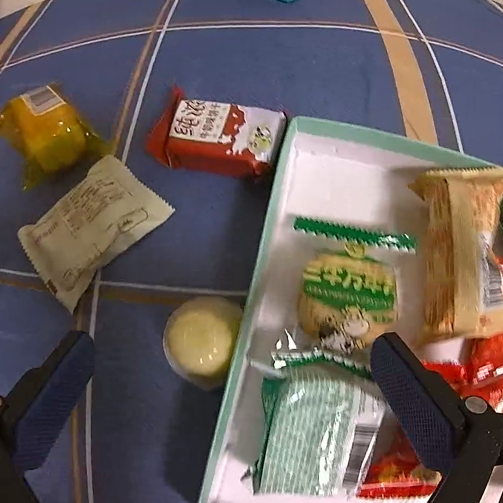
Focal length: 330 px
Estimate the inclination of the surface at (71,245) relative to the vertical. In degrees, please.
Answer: 88
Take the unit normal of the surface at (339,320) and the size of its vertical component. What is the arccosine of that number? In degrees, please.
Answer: 9
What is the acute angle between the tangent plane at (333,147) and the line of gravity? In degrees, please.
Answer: 11
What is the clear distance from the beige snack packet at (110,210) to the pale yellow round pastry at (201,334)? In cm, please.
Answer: 5.1
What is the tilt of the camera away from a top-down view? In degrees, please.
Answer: 16
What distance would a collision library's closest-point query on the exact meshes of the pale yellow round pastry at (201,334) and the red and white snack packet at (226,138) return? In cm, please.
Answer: 6.9
